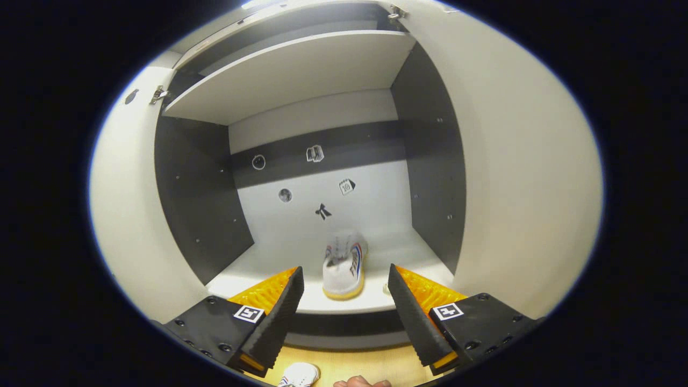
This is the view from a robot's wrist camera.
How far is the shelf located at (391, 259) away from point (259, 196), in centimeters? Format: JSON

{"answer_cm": 39.5}

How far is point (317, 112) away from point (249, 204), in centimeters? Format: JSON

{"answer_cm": 36.1}

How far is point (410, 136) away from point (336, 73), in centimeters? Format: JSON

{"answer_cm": 22.8}

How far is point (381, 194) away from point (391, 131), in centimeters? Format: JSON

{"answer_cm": 19.0}

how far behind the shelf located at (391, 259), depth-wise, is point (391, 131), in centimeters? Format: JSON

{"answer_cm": 8.1}

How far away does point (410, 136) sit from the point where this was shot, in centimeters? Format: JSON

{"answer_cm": 34.0}

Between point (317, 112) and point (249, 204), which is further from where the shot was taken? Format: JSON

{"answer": "point (249, 204)"}

